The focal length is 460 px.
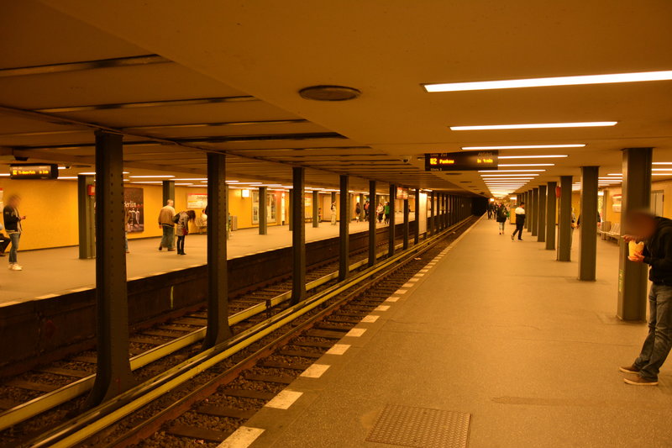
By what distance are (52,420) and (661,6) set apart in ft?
20.5

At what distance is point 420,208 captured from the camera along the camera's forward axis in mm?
21859

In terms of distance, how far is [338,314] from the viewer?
9109mm

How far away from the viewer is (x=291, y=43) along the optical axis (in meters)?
2.44

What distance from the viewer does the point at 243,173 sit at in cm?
1283

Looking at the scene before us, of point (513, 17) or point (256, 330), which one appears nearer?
point (513, 17)

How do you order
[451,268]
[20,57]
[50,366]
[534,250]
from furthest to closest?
[534,250] → [451,268] → [50,366] → [20,57]

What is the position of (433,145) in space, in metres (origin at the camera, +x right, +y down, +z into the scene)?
(1.43, -1.14, 6.81)

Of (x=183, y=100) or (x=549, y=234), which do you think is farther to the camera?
(x=549, y=234)

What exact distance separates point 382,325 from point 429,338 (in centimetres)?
92

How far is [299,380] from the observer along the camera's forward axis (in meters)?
4.89

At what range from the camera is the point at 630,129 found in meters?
5.15

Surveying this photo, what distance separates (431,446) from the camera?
3.48 m

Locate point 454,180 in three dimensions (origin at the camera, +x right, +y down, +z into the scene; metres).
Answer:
(4.00, -1.47, 15.66)

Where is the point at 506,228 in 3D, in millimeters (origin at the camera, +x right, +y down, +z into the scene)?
(11779, 289, 32031)

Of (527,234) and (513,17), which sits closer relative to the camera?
(513,17)

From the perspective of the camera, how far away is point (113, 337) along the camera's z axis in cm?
489

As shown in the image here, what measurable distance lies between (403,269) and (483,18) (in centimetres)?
1310

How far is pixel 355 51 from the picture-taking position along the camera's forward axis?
256 centimetres

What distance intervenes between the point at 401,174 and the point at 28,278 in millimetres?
9313

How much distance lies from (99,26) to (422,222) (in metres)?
21.0

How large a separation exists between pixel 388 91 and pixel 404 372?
3045 millimetres

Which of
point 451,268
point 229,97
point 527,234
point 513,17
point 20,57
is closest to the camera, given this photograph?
point 513,17
